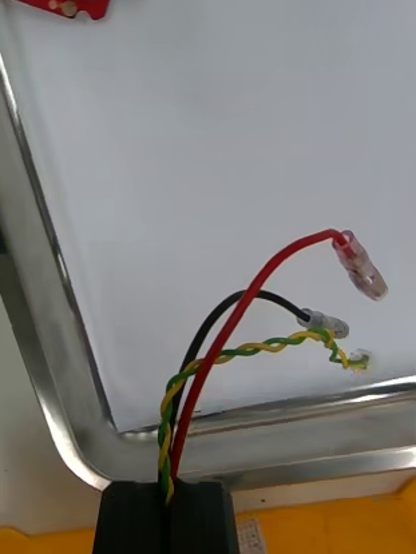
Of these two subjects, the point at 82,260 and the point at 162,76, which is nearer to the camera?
the point at 162,76

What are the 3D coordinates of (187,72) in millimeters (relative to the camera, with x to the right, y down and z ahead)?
(-8, -87, 218)

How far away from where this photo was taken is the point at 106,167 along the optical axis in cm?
23.3

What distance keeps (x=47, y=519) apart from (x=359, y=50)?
293 mm

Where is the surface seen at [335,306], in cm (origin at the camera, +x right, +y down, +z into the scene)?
(5.8, 1.3, 24.9)

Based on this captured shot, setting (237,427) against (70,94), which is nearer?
(70,94)

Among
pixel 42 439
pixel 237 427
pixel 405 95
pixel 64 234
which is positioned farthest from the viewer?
pixel 42 439

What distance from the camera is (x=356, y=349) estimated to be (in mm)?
255

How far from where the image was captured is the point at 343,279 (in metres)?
0.24

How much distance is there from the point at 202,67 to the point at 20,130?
0.09m

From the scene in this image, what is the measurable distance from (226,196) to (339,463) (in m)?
0.13

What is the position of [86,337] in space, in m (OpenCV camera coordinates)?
(-0.060, 0.029, 0.258)

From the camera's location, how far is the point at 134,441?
10.62 inches

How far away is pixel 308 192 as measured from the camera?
0.23 metres

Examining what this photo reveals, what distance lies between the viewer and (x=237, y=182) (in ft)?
0.76

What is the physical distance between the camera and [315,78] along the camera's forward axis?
21.7cm

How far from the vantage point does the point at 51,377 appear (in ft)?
0.78

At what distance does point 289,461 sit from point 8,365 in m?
0.15

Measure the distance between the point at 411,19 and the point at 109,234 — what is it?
155 mm

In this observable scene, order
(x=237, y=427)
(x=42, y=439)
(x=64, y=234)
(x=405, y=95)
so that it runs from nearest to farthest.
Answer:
1. (x=405, y=95)
2. (x=64, y=234)
3. (x=237, y=427)
4. (x=42, y=439)

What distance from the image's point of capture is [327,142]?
0.23 m

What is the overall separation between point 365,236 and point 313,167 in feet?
0.13

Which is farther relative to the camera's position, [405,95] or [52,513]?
[52,513]
